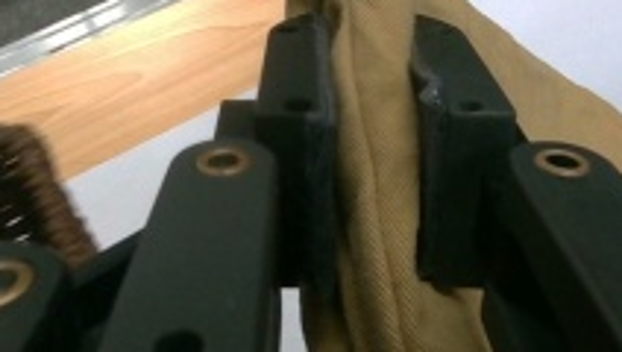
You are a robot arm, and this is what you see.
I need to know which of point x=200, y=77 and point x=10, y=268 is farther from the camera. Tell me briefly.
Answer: In this photo, of point x=200, y=77 and point x=10, y=268, the more distant one is point x=200, y=77.
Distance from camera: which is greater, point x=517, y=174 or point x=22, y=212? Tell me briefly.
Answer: Between point x=517, y=174 and point x=22, y=212, the greater distance from the camera belongs to point x=22, y=212.
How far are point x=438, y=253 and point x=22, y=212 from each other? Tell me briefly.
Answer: The distance separating point x=438, y=253 and point x=22, y=212 is roughly 0.172 metres.
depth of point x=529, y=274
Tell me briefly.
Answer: The z-distance from the camera to point x=529, y=274 is 0.078 metres.
